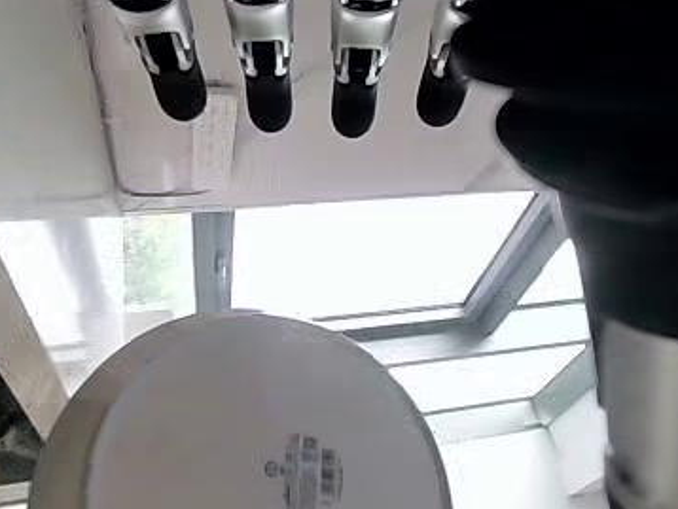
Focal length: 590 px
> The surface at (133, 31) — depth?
0.146 m
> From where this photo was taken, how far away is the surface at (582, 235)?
0.063 m
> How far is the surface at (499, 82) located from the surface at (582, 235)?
0.018 m
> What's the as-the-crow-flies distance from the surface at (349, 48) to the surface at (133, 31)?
0.053 m
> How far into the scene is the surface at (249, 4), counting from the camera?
0.139 m
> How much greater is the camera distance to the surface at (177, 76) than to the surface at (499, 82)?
0.111 m
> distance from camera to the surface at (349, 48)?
0.155 m
